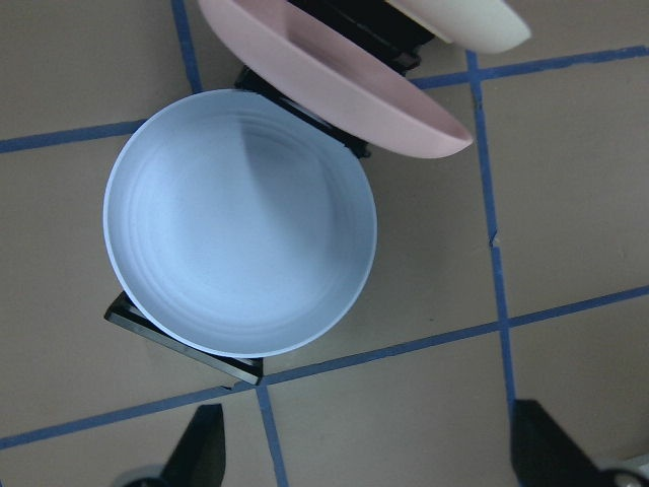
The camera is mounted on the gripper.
**Could you estimate how far the plate at pixel [239, 213] is from the fingertips of the gripper?
(1) 13.0 cm
(2) 6.8 cm
(3) 24.8 cm**
3

